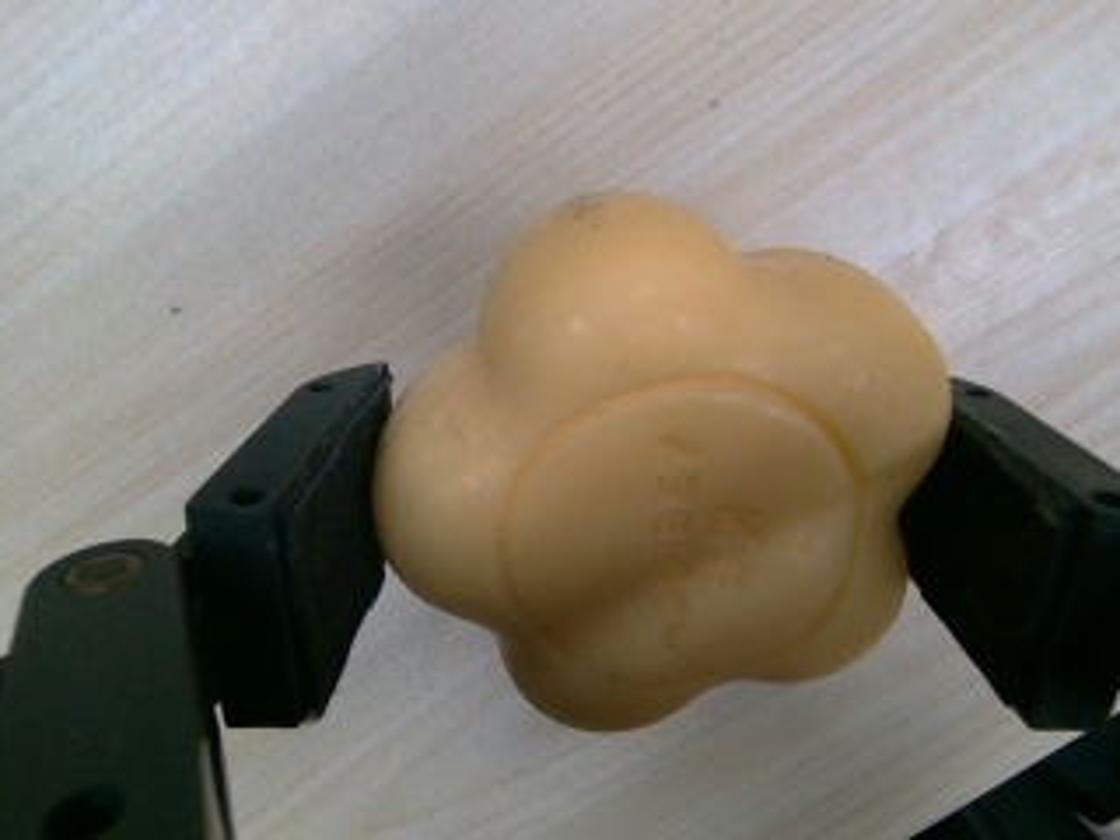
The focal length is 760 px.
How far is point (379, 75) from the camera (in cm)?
12.2
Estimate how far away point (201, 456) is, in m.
0.14
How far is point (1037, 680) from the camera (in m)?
0.08
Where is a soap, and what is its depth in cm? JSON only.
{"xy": [656, 456], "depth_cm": 7.5}
